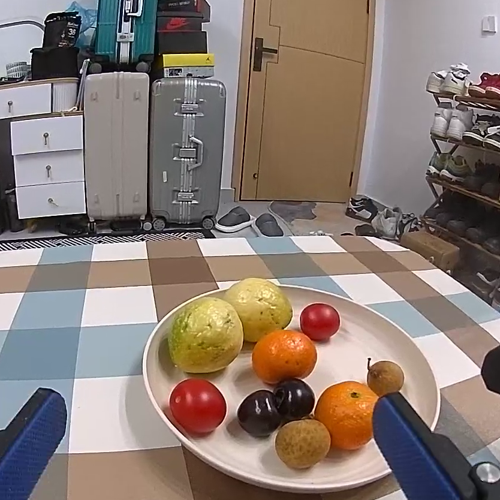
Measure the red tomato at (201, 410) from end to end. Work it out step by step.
Real size ≈ 3.2 cm
Edge pixels: (176, 385), (217, 426)
Apparent size = √((217 − 176)² + (426 − 385)²) = 58 px
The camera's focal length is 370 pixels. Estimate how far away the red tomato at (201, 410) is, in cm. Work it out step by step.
Distance from the camera = focal length × real size ÷ apparent size = 370 × 3.2 ÷ 58 = 20.4 cm
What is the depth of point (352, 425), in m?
0.177
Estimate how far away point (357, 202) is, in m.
2.221
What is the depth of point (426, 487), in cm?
6.9
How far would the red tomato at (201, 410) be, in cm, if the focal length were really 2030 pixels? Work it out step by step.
Distance from the camera = focal length × real size ÷ apparent size = 2030 × 3.2 ÷ 58 = 112.0 cm
